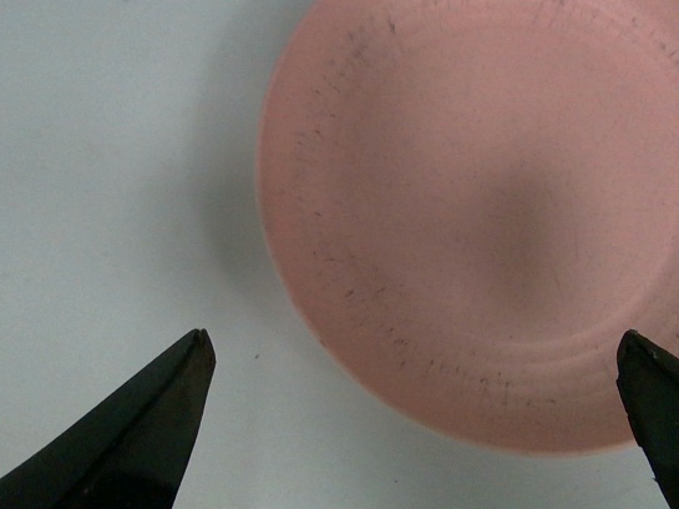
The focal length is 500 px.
Q: In the photo, does the pink plate at (507, 154) appear to the left of the hand? Answer yes or no.
A: No
